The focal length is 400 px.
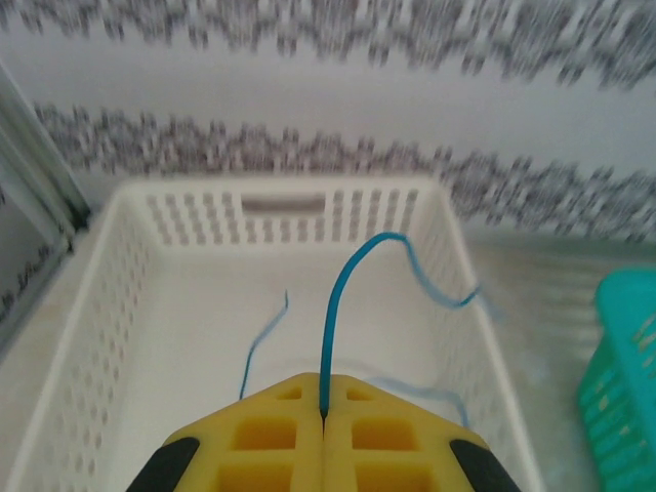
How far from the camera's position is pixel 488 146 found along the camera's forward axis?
0.975ft

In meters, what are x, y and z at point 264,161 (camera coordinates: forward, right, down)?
(0.344, -0.048, -0.075)

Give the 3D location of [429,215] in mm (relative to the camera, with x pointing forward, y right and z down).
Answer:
(324, 87, -27)

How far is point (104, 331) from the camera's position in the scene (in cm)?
27.0

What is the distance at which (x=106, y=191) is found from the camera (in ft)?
1.341

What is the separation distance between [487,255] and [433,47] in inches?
7.84

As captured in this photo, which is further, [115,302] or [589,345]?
[589,345]

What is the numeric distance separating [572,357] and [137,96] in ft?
1.308

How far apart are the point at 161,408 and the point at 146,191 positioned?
16.2 cm

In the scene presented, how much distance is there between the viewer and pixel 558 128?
0.910 ft

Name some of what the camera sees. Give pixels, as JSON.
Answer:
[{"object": "blue cable", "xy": [330, 318]}]

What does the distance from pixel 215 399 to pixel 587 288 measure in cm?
32.9

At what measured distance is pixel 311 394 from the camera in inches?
3.20

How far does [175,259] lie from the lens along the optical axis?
360 mm

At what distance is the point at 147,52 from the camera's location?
0.282 metres

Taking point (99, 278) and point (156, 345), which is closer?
point (99, 278)

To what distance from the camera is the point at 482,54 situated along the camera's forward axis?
24.7cm

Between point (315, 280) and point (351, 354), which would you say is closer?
point (351, 354)
